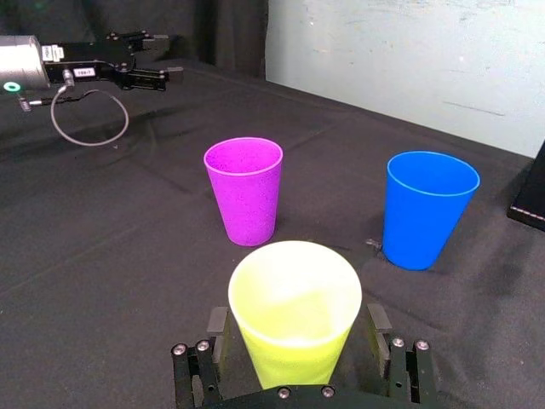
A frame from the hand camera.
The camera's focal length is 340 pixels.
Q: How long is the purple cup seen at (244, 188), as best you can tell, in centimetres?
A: around 9.5cm
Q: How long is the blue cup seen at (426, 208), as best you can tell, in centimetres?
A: around 9.5cm
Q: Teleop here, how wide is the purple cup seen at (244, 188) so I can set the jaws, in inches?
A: around 2.1in
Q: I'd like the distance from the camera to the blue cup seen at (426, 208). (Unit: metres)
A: around 0.228m
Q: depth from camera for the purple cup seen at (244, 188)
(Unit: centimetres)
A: around 25.4cm
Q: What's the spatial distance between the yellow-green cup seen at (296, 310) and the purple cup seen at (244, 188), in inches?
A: around 3.9in
